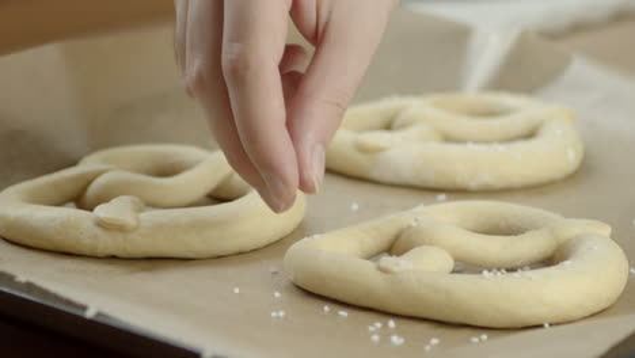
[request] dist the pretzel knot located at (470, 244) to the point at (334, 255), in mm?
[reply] 50 millimeters
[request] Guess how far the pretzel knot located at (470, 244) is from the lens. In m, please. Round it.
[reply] 0.56 meters
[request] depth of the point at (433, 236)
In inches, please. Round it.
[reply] 22 inches
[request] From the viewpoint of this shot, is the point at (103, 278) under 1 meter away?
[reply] yep
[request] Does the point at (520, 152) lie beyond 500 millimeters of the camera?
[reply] yep
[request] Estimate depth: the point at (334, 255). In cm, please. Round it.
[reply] 55 centimeters
